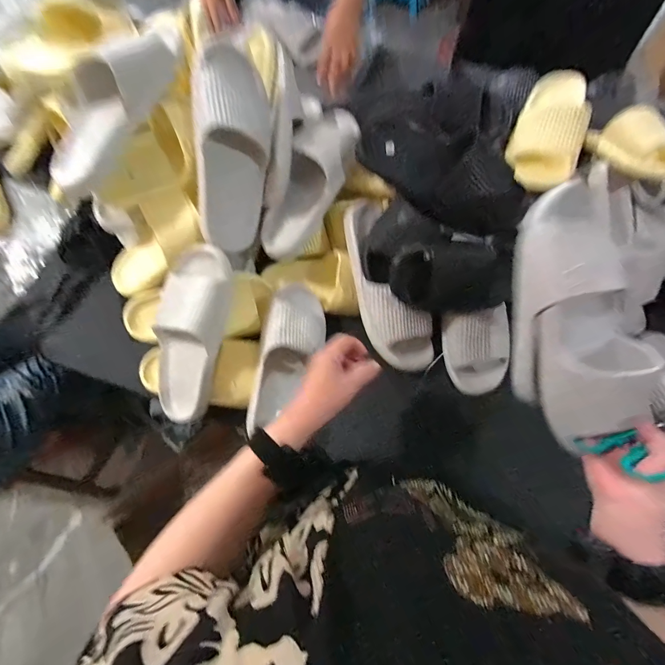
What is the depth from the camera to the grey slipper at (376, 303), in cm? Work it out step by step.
Opposite edges: (346, 210), (419, 371)
Real span parallel to the image plane ≈ 28.7 cm
Span in the image = √((419 − 346)² + (371 − 210)²) = 177 px
Focal length ≈ 340 px
Distance from the camera = focal length × real span ÷ span in the image = 340 × 28.7 ÷ 177 = 55.1 cm
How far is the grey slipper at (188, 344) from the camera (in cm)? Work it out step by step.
Opposite edges: (209, 244), (168, 419)
Real span parallel to the image plane ≈ 26.8 cm
Span in the image = √((209 − 168)² + (419 − 244)²) = 180 px
Distance from the camera = focal length × real span ÷ span in the image = 340 × 26.8 ÷ 180 = 50.6 cm
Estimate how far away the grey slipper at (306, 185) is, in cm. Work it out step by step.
Opposite edges: (337, 108), (282, 260)
Real span parallel to the image plane ≈ 26.7 cm
Span in the image = √((337 − 282)² + (260 − 108)²) = 162 px
Distance from the camera = focal length × real span ÷ span in the image = 340 × 26.7 ÷ 162 = 56.0 cm
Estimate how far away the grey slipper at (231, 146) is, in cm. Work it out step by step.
Opposite edges: (228, 40), (239, 254)
Real span parallel to the image plane ≈ 31.2 cm
Span in the image = √((239 − 228)² + (254 − 40)²) = 214 px
Distance from the camera = focal length × real span ÷ span in the image = 340 × 31.2 ÷ 214 = 49.6 cm
